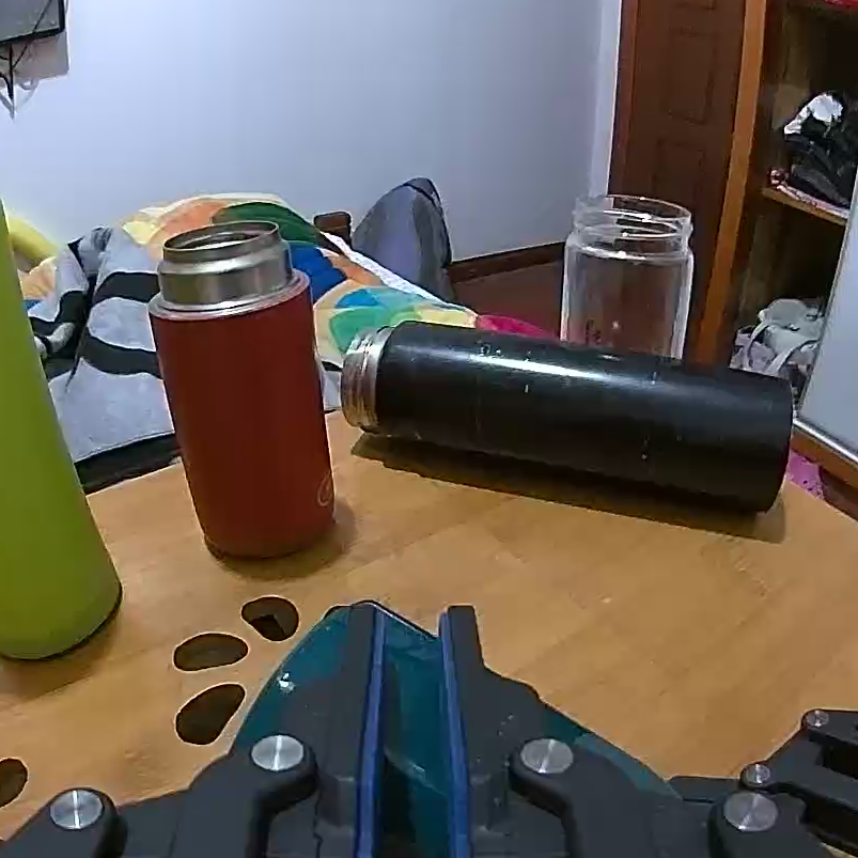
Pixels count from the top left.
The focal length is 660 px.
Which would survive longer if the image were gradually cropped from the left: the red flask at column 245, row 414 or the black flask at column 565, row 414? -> the black flask
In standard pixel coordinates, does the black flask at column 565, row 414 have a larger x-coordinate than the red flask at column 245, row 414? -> yes
